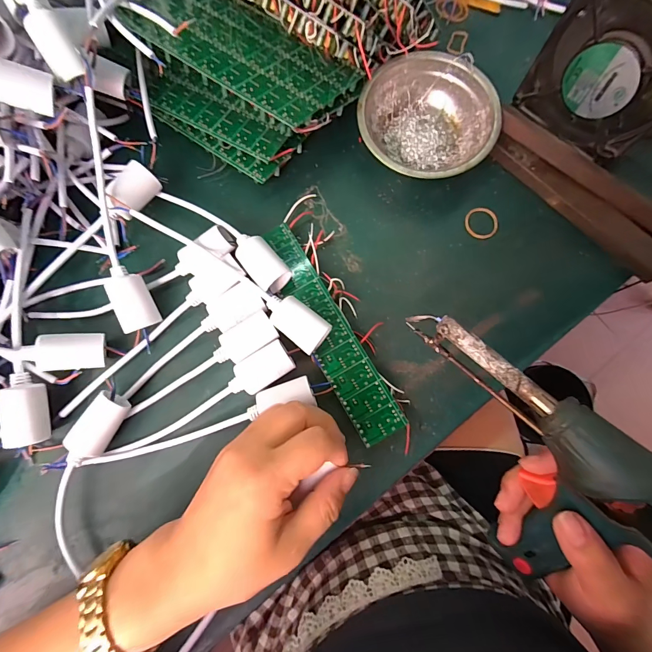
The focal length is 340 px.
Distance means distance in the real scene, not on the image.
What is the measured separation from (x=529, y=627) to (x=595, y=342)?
111.7 centimetres

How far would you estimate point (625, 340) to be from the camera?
1.083m

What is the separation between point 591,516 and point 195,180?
404 mm

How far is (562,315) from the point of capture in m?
0.312

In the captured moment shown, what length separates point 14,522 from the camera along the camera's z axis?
10.45 inches

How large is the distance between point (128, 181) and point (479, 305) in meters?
0.324

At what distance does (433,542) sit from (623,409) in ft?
3.705

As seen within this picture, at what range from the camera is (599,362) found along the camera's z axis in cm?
111.0

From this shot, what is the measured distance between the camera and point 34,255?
29.0cm

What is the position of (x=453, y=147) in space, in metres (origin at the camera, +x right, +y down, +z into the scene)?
(0.130, -0.182, 0.352)

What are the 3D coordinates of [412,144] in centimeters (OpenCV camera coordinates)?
(8.8, -18.4, 35.1)

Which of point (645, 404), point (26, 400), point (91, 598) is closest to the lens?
point (91, 598)

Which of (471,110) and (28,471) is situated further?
(471,110)

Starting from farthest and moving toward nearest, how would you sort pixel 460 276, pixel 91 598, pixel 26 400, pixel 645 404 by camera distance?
pixel 645 404
pixel 460 276
pixel 26 400
pixel 91 598

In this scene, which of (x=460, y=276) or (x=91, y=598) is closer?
(x=91, y=598)

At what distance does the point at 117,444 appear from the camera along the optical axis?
0.905 ft

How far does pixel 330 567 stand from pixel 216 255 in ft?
1.036

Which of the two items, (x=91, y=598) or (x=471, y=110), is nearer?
(x=91, y=598)

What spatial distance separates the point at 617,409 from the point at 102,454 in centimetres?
138.1

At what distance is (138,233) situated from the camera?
1.066 feet

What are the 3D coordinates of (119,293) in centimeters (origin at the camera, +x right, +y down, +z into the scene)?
(-16.8, -2.6, 28.0)

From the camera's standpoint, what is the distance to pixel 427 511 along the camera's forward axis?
1.183 ft

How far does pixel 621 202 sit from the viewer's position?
0.324m
